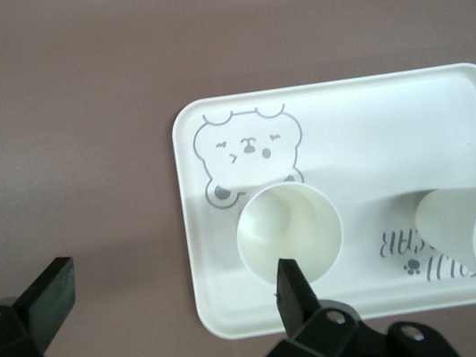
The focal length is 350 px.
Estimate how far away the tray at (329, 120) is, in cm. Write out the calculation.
Real span ~ 21.4 cm
Opposite edges: (323, 83), (354, 307)
Span in the image = sqrt((354 - 323)**2 + (307 - 83)**2) = 226 px
Depth = focal length * real span / span in the image = 350 * 21.4 / 226 = 33.1 cm
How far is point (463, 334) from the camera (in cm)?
32.6
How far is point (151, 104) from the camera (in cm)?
33.2
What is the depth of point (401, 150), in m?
0.330
